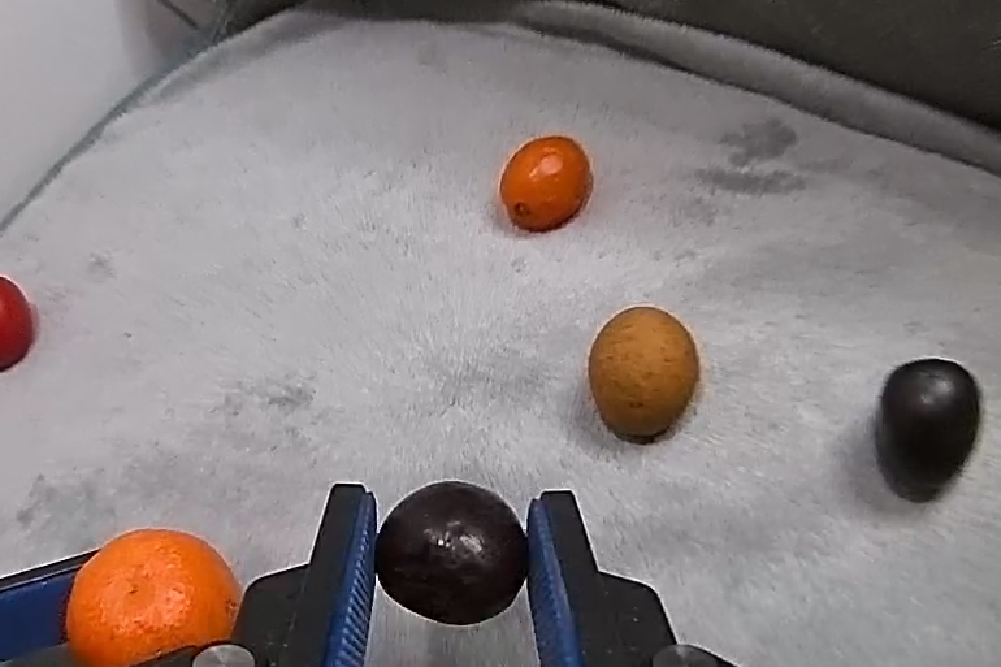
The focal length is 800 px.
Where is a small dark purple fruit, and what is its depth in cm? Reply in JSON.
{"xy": [454, 559], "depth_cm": 11.9}
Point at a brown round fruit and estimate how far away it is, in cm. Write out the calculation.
Location: (642, 360)
Edges: (643, 307), (643, 440)
Apparent size = 440 - 307 = 133 px
True size: about 2.9 cm
Distance = focal length * true size / apparent size = 800 * 2.9 / 133 = 17.4 cm
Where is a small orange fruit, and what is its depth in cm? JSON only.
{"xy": [159, 589], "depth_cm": 13.9}
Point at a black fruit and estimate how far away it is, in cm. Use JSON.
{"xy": [931, 395], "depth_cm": 13.5}
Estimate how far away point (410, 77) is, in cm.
29.4
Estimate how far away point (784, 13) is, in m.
0.220
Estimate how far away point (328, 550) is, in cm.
10.2
